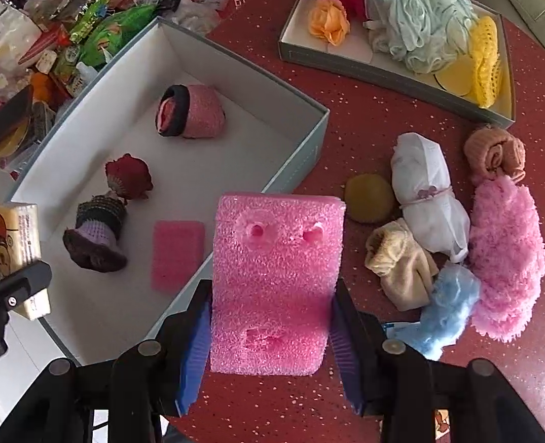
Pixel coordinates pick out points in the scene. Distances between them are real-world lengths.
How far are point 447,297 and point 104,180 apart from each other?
1.241ft

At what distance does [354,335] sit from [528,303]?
0.777 feet

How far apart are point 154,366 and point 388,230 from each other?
0.684 feet

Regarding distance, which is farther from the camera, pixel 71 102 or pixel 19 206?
pixel 71 102

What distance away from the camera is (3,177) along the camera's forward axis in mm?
925

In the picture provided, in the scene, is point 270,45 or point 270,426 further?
point 270,45

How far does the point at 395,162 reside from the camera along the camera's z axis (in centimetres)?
27.7

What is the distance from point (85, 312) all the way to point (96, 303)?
22 mm

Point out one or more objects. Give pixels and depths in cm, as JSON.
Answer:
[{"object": "white wrapped cloth", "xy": [427, 194], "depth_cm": 24.6}, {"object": "pale green bath pouf", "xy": [420, 15], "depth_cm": 23.0}, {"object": "fluffy pink mitt", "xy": [505, 254], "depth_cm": 22.1}, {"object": "beige sock", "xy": [399, 264], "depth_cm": 23.9}, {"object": "shallow tray", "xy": [292, 36], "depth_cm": 33.3}, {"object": "pink foam block", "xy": [275, 279], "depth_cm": 11.2}]

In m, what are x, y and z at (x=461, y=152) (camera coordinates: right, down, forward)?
(0.216, -0.077, 0.303)

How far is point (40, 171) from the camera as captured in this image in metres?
0.249

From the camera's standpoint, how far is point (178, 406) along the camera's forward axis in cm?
6.4

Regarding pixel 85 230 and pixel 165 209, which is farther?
pixel 165 209

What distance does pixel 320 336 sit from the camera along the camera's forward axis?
0.378 ft

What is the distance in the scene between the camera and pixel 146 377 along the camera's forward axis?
6.5cm

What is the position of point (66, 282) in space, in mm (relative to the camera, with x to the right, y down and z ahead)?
(-234, 71, 295)

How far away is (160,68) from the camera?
30.8 centimetres

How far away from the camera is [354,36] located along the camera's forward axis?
1.074ft
